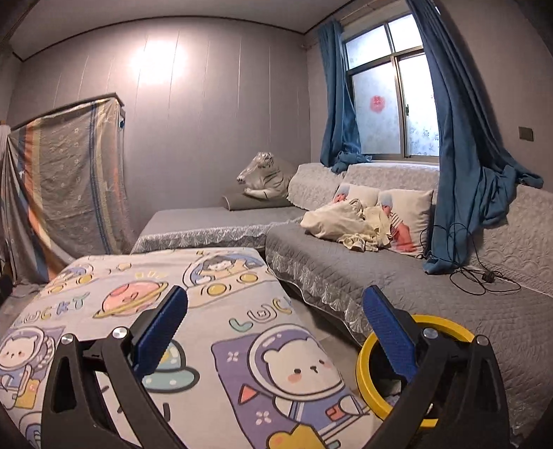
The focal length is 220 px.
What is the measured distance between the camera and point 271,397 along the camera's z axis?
203 millimetres

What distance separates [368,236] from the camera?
43.22 inches

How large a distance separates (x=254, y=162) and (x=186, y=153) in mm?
756

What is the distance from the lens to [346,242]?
111.1cm

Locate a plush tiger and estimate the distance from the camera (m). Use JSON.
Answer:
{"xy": [266, 176], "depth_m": 2.319}

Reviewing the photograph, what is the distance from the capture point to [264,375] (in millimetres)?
241

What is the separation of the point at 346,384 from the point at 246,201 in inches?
81.36

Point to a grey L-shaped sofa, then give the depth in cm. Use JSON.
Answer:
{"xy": [453, 296], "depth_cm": 55.2}

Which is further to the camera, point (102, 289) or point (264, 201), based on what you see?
point (264, 201)

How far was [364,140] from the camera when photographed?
2044mm

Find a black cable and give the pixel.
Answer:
(481, 275)

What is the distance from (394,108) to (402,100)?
0.133 meters

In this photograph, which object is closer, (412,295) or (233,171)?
(412,295)

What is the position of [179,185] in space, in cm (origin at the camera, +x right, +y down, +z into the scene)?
(-104.6, -42.1, 216.1)

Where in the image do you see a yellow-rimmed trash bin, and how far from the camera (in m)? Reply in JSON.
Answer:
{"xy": [365, 366], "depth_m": 0.270}

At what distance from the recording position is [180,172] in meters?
2.133

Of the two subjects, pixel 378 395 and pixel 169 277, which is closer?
pixel 378 395

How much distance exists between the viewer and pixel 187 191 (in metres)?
2.209

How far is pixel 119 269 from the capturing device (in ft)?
1.698

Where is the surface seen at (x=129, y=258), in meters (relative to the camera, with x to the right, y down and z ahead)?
(-0.493, 0.112, 0.602)

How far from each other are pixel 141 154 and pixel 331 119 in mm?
1993
